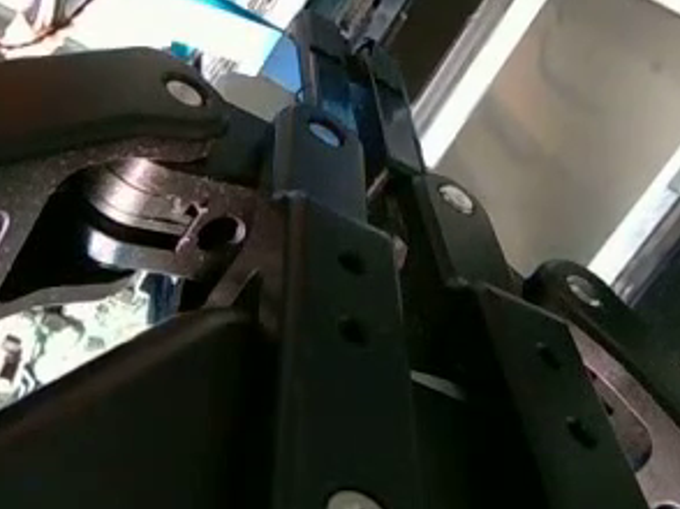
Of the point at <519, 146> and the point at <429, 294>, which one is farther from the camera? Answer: the point at <519, 146>
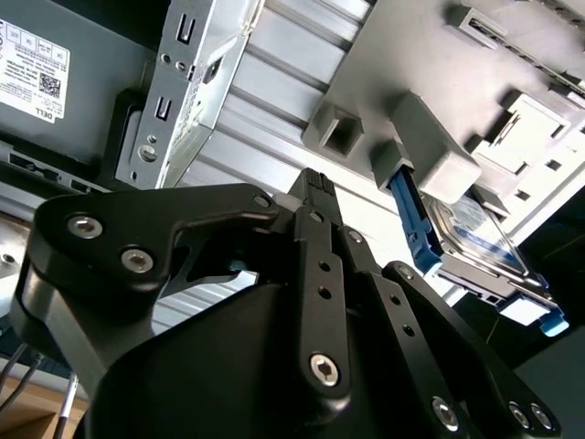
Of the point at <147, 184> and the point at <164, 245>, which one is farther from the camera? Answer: the point at <147, 184>
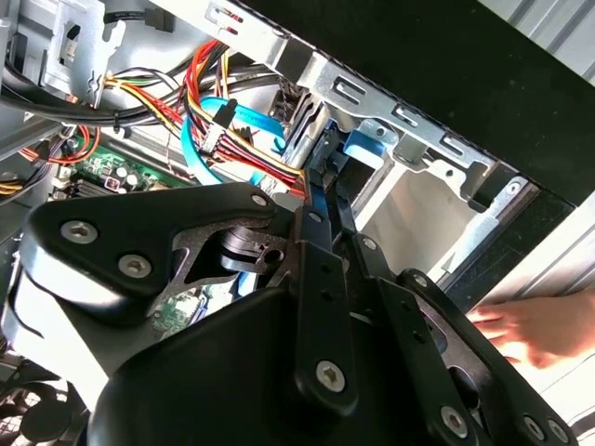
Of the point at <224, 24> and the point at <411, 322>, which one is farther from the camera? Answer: the point at <224, 24>
